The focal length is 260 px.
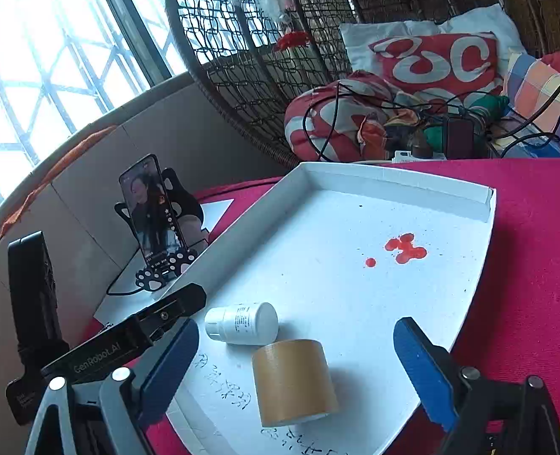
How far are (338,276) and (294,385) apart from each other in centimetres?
12.1

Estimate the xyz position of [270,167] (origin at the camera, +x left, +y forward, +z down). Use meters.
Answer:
(0.034, 0.856, -0.200)

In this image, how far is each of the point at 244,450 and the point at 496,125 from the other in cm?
64.9

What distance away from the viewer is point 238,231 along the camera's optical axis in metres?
0.308

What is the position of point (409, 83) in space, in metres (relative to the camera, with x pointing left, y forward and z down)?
(-0.320, 0.530, -0.374)

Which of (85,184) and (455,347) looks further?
(85,184)

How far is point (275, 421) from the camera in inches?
4.68

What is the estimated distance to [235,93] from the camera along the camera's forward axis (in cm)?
47.8

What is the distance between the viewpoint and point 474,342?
0.130m

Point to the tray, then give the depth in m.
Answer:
[425, 210], 0.241 m

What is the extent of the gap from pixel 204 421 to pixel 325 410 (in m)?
0.116

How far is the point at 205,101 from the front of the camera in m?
0.638

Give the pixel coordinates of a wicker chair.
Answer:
[316, 13]

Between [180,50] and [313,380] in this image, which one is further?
[180,50]

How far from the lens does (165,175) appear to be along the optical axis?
333mm

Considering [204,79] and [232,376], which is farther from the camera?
[204,79]

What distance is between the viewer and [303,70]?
0.625 meters

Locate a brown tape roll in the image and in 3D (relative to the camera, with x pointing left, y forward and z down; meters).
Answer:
[294,382], at (-0.007, 0.129, 0.088)

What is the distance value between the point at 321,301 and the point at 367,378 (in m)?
0.082

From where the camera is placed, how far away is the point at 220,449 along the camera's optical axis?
13.9 centimetres
